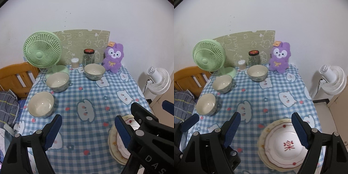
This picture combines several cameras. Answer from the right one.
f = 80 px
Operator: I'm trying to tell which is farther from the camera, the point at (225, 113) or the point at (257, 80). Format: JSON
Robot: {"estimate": "point at (257, 80)"}
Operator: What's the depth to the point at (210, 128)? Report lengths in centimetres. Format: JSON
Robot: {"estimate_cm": 31}
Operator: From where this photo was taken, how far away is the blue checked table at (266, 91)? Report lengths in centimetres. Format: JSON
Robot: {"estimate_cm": 45}
